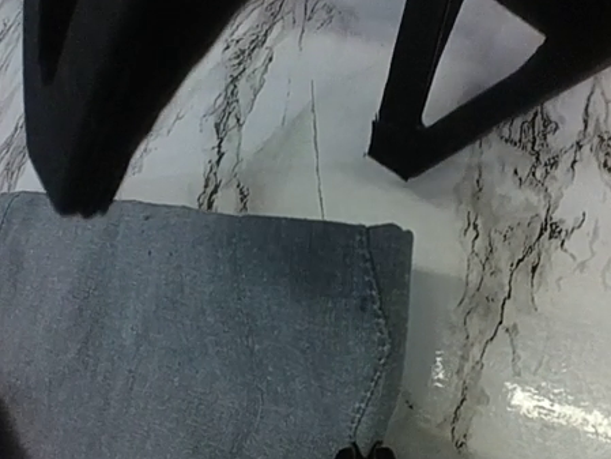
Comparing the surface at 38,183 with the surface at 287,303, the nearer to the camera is the surface at 287,303.
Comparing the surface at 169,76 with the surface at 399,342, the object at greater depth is the surface at 399,342.
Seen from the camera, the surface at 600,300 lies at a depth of 115 millimetres.
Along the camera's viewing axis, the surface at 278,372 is 137 millimetres out.
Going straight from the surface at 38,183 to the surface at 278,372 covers 174 millimetres.
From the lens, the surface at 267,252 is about 148 millimetres away.
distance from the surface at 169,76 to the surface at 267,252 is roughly 114 millimetres
